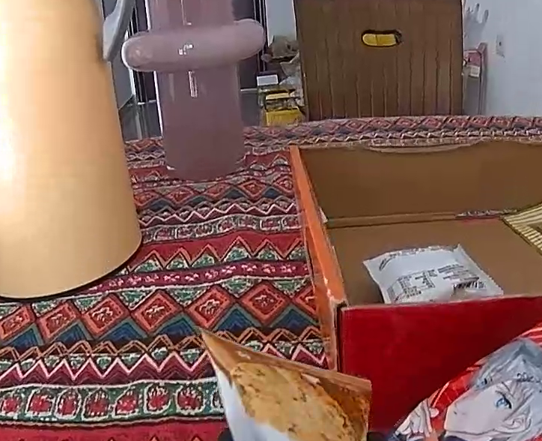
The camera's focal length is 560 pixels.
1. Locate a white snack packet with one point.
column 291, row 413
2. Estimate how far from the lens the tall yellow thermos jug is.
Around 34.7 centimetres.
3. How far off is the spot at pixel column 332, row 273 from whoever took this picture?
Around 24.7 centimetres.
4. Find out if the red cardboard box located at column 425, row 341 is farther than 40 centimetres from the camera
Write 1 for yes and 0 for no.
0
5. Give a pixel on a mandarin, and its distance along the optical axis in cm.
Not visible.
